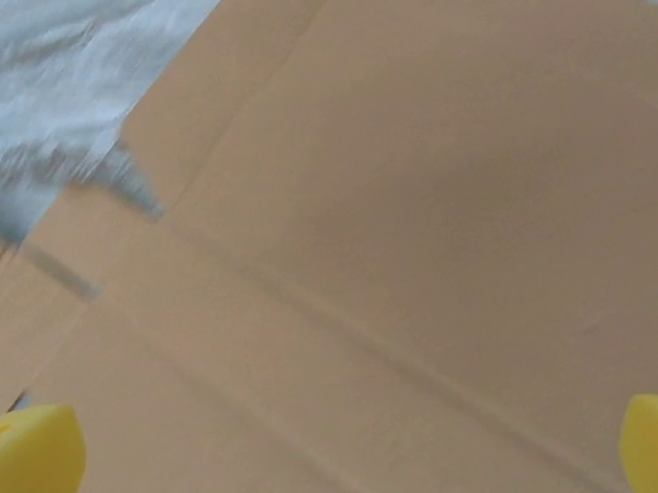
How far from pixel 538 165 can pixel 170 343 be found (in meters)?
0.184

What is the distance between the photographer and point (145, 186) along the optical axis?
28.8 cm

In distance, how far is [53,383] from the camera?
0.263 meters

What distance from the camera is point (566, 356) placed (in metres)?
0.214

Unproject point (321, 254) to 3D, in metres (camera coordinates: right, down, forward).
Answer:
(-0.003, 0.003, 0.253)

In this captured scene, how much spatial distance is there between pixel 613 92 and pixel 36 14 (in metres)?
0.346

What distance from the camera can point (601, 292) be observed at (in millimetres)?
219

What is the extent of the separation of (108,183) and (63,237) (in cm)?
3.6

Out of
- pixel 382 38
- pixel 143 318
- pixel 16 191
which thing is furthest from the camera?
pixel 16 191

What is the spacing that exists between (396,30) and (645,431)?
0.244m

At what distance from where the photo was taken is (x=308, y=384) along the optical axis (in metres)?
0.235

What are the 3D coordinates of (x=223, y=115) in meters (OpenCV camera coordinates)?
(-0.056, -0.070, 0.292)

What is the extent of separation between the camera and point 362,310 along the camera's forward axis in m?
0.240

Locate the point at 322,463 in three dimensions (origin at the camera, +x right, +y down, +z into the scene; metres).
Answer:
(-0.002, 0.086, 0.223)

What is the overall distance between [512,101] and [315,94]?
0.322 ft

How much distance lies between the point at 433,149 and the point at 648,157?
9.3 centimetres

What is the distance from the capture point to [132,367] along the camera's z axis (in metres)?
0.256

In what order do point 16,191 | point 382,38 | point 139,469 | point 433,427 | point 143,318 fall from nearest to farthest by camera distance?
point 433,427
point 139,469
point 143,318
point 382,38
point 16,191

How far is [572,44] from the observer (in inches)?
10.17

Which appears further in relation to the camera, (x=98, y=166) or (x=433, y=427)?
(x=98, y=166)

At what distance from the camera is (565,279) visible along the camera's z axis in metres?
0.224

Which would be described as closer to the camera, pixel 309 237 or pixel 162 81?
pixel 309 237

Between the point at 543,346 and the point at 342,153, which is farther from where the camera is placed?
the point at 342,153
